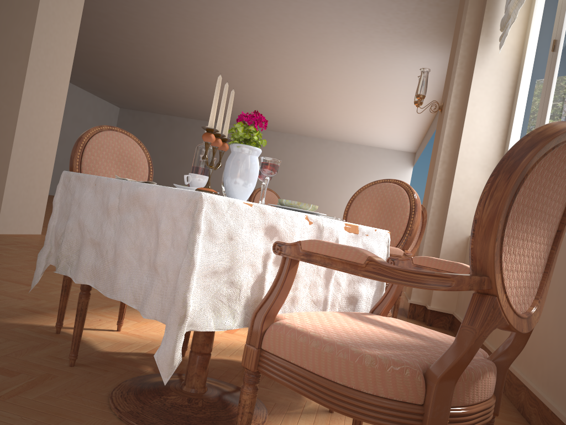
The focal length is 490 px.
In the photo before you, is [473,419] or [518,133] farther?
[518,133]

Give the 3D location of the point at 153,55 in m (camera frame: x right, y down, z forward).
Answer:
(-3.15, -3.96, 11.91)

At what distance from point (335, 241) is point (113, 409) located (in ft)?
2.69

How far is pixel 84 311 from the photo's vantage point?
68.3 inches

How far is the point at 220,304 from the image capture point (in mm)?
1126

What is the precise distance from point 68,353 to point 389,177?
1745cm

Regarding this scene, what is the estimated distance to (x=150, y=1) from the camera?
28.4 feet

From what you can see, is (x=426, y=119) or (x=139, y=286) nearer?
(x=139, y=286)

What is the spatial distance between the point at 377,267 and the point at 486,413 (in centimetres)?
41

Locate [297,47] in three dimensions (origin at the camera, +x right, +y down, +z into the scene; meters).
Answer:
(0.29, -3.33, 9.59)

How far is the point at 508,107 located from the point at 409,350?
3607 mm

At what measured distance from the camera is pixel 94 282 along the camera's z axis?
135 cm

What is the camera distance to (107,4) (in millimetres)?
9143

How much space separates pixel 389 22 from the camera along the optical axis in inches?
304

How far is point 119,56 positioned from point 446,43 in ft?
27.5

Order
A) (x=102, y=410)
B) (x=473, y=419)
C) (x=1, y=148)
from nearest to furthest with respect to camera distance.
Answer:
(x=473, y=419) < (x=102, y=410) < (x=1, y=148)

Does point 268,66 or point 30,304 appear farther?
point 268,66

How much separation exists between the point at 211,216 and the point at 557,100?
2693 millimetres

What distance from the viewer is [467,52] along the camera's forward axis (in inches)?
168

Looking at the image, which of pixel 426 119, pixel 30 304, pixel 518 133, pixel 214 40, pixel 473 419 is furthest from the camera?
pixel 426 119

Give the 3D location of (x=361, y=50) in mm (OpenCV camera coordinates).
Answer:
(1464, -3117, 9113)

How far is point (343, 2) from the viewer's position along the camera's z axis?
7.33m

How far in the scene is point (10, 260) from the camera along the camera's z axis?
3.53 m
